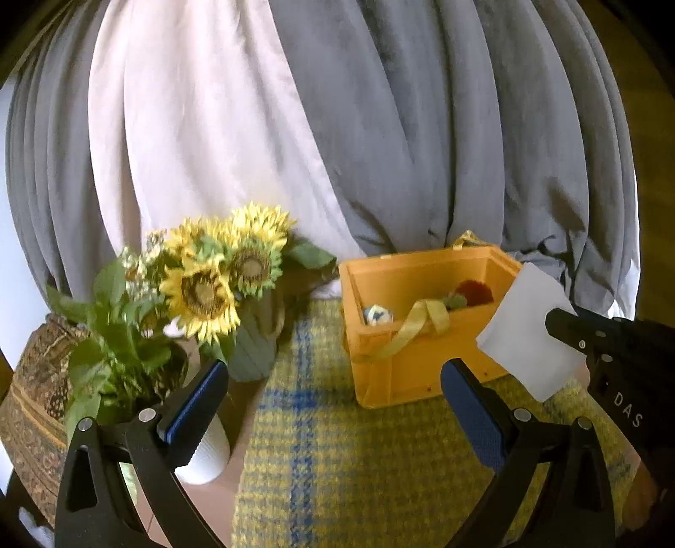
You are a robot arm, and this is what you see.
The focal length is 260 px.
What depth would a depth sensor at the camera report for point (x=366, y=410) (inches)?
12.7 inches
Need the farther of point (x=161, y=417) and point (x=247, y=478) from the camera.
point (x=247, y=478)
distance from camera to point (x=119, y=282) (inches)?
8.0 inches
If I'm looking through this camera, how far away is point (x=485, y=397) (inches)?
2.9 inches
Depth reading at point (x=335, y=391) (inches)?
14.2 inches
